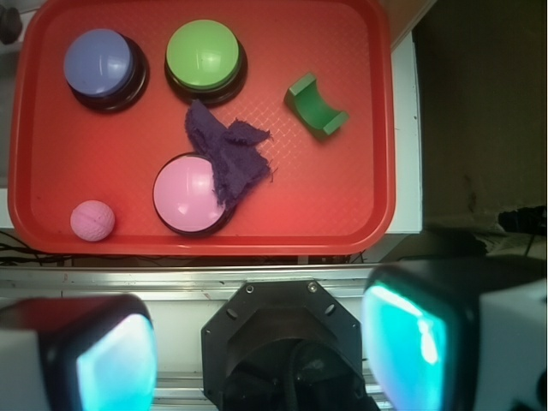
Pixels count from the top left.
If you convert top-origin pixel y to y-up coordinates using y' = height - y, which has the smaller y', the dark purple rag or the pink dimpled ball?
The pink dimpled ball.

Split the photo with one vertical cut so the dark purple rag and the curved notch land in different parts: is the curved notch in the right or left part?
Right.

Viewed from the camera, which direction does the green button at (203, 56) move if it trades places with the purple button at (101, 64): left or right?
Left.

Sweeping your eyes across from the left edge, would the pink button at (188, 196) be seen after or before the midpoint?
Before.

If this photo were rotated a full 360 degrees, would the pink button at (188, 196) end up to the left or right of the pink dimpled ball?
Right.

If someone at the camera is told to take the leftmost of the two, which do they pick, the curved notch or the purple button at (101, 64)?
The purple button.

